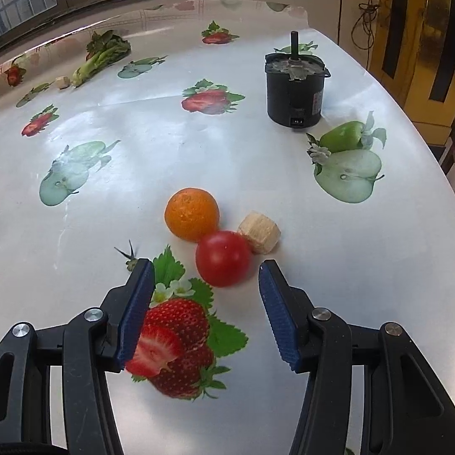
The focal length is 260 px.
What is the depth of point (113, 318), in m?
0.076
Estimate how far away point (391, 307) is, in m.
0.121
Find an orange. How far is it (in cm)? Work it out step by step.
Location: (192, 211)
Edges: (168, 227), (215, 200)
Size in the image = sqrt((215 - 168)**2 + (227 - 200)**2) = 54 px
Real size ~ 3.5 cm
Distance = focal length * real size / size in the image = 260 * 3.5 / 54 = 16.9 cm
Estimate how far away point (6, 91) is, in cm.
50.1
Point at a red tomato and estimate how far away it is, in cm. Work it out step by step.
Location: (222, 253)
Edges: (223, 230), (223, 286)
Size in the image = 286 - 230 = 56 px
Real size ~ 3.2 cm
Distance = focal length * real size / size in the image = 260 * 3.2 / 56 = 14.9 cm
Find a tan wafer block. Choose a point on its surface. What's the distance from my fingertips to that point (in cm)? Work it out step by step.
Where the fingertips would meet: at (206, 270), depth ~ 12.9 cm
Tan wafer block: at (257, 228), depth ~ 14.8 cm
Ahead = object depth - fingertip depth = 14.8 - 12.9 = 1.9 cm
Right of the fingertips ~ 2.9 cm
Down from the fingertips ~ -1.9 cm
Straight-line distance = sqrt(ahead**2 + right**2 + down**2) = sqrt(1.9**2 + 2.9**2 + (-1.9)**2) = 4.0 cm
